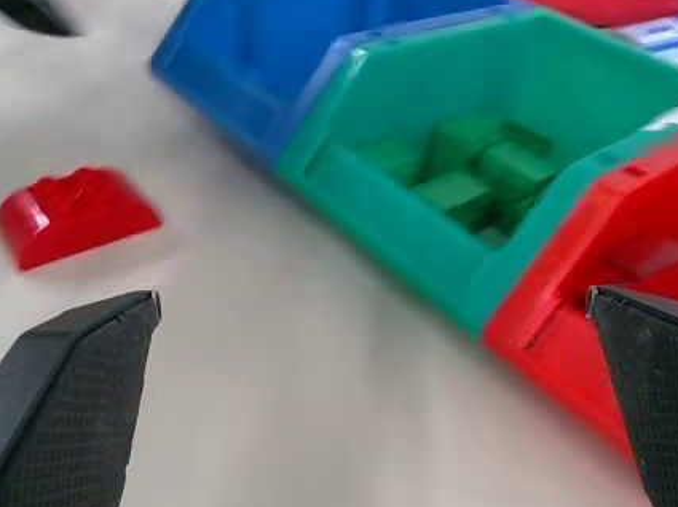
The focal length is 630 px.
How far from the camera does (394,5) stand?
401mm

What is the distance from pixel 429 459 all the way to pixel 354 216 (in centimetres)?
9.9

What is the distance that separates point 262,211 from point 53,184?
9.0 cm

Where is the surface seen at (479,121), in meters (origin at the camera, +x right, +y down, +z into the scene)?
(0.072, -0.068, 0.324)

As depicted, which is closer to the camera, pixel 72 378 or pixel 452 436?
pixel 72 378

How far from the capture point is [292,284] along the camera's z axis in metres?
0.259

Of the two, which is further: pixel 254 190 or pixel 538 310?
pixel 254 190

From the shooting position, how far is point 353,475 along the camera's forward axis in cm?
19.4

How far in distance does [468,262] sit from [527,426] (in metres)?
0.059

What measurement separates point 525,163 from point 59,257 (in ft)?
0.678

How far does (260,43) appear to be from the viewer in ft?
1.193

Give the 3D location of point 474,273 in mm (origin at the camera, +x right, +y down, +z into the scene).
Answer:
(47, 7, 220)

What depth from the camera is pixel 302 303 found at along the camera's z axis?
251 millimetres

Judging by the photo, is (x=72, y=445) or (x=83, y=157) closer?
(x=72, y=445)

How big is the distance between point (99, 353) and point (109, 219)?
0.197 m

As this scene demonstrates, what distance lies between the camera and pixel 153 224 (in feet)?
0.910

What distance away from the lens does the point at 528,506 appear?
0.622ft

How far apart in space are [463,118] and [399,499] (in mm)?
202

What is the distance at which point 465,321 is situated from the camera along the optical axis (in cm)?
21.9

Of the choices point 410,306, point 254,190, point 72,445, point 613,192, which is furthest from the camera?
point 254,190

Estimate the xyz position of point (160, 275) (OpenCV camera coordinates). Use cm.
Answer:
(-7.2, 0.9, 25.7)

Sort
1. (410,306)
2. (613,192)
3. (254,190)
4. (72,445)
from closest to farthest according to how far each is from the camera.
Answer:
(72,445) < (613,192) < (410,306) < (254,190)

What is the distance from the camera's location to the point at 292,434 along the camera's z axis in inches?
8.02
